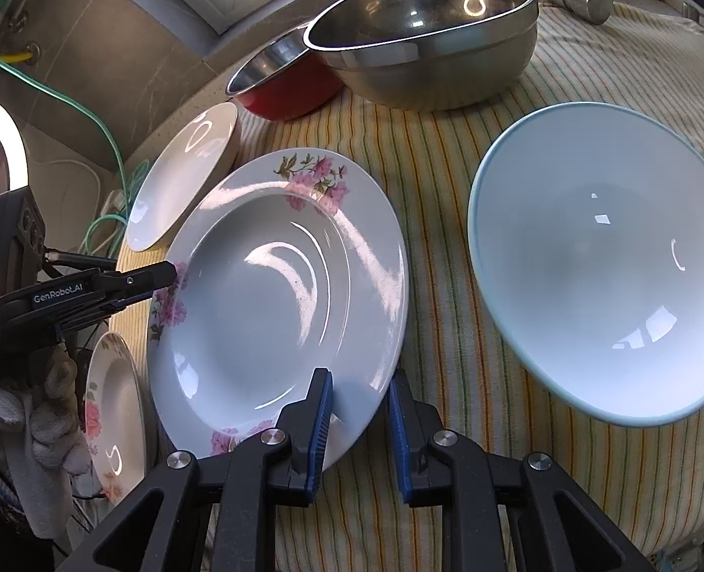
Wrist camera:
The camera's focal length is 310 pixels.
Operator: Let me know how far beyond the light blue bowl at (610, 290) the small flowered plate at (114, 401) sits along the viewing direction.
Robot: The gap is 15.8 cm.
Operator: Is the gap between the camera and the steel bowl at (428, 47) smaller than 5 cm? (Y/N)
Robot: N.
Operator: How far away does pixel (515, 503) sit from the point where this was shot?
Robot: Pixel (515, 503) sits about 6.0 cm away.
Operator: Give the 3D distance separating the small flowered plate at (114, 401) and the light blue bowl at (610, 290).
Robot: 41.4 cm
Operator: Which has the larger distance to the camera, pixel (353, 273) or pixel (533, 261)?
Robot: Pixel (353, 273) is farther.
